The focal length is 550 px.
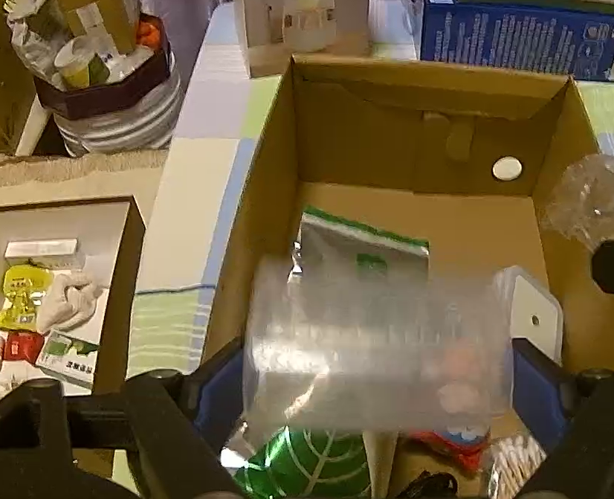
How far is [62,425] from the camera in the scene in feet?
0.270

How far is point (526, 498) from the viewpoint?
6.1 cm

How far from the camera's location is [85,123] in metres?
1.040

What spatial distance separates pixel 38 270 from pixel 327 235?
58.6 cm

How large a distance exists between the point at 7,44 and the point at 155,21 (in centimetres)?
33.2

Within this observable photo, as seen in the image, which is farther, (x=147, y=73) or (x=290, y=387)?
(x=147, y=73)

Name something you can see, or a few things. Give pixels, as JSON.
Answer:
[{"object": "clear plastic cup", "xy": [375, 345]}, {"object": "cardboard box", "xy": [264, 187]}]

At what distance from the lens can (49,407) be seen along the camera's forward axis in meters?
0.086

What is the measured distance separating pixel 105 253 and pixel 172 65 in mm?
564

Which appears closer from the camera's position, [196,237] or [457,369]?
[457,369]

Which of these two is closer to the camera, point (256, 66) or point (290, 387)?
point (290, 387)

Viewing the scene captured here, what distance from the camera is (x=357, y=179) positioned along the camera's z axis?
1.523 feet

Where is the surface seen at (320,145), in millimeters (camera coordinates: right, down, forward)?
(10, -84, 443)

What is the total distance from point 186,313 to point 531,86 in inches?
11.87

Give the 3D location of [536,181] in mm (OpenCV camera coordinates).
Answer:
(193, -57, 438)

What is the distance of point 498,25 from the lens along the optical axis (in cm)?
51.8

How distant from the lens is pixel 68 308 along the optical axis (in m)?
0.697

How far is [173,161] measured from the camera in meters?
0.505
